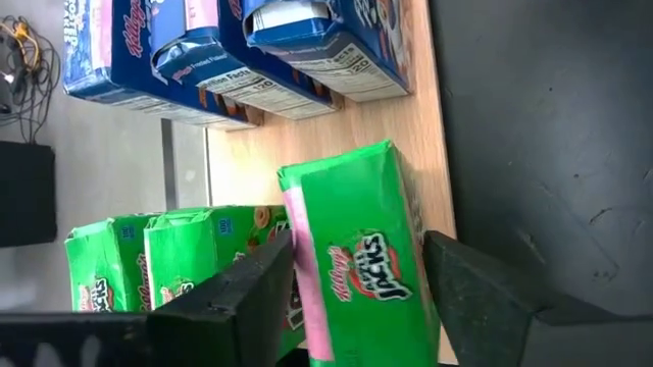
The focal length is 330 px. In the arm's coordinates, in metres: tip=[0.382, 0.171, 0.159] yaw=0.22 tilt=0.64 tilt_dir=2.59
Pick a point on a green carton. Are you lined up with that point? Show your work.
Green carton: at (357, 256)
Going straight down, the gripper lands at: (359, 244)
Offset right in the image ≈ 0.003 m
Offset up in the image ≈ -0.003 m
Image right, in the arm's axes = (cos(yaw), sin(yaw)) = (cos(0.22), sin(0.22)) = (0.976, 0.218)
Image up, in the arm's axes = (-sin(yaw), cos(yaw)) = (-0.218, 0.976)
Move = offset right * image right + offset up * image up = 0.003 * (0.976, 0.218) + (-0.003) * (-0.218, 0.976) = (0.004, -0.002) m
Goal = tip + move = (0.382, 0.171) + (0.004, -0.002) = (0.386, 0.169) m
Distance to move = sqrt(0.004^2 + (-0.002)^2) = 0.004 m
Lined up (within 0.02 m)? 0.004 < 0.02, so yes
